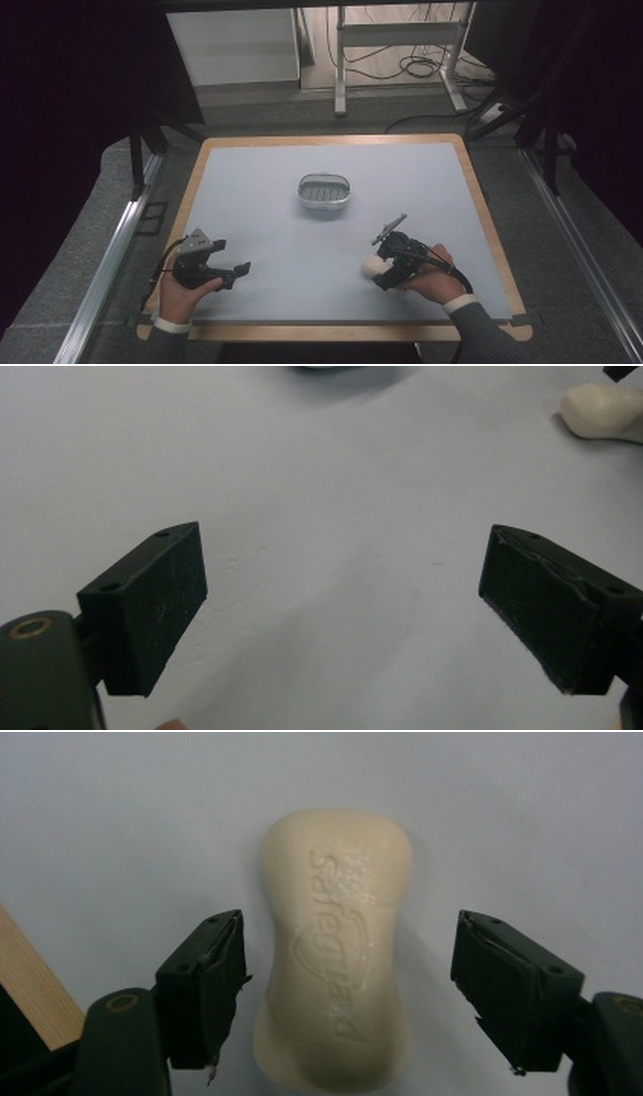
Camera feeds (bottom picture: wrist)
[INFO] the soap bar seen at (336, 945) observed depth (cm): 10
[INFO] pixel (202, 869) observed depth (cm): 13
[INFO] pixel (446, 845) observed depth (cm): 13
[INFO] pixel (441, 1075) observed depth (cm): 13
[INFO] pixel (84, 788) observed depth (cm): 13
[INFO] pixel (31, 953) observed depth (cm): 13
